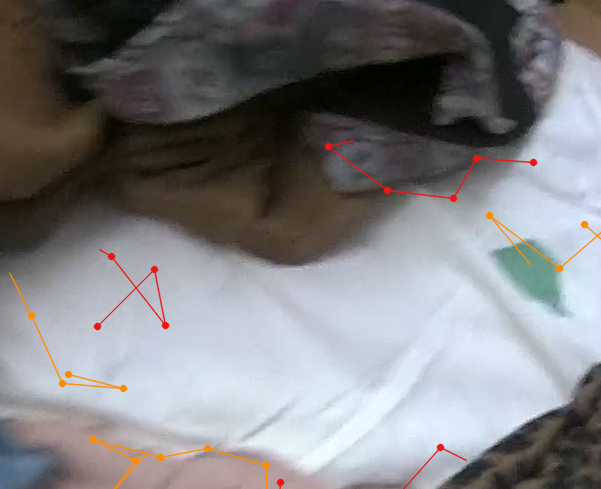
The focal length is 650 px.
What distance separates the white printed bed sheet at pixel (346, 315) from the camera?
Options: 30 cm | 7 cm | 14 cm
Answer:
30 cm
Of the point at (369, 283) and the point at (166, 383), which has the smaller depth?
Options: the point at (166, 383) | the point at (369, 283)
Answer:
the point at (166, 383)
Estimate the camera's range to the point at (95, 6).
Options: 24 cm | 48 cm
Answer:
24 cm
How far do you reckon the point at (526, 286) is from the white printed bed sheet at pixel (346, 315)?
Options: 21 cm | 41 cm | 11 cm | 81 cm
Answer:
11 cm
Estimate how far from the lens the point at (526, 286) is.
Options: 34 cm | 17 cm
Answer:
34 cm
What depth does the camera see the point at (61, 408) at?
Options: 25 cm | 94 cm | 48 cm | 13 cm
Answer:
25 cm
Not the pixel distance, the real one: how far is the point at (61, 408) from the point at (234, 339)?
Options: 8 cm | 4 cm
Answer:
8 cm
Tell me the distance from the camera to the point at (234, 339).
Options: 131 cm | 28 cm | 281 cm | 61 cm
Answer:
28 cm
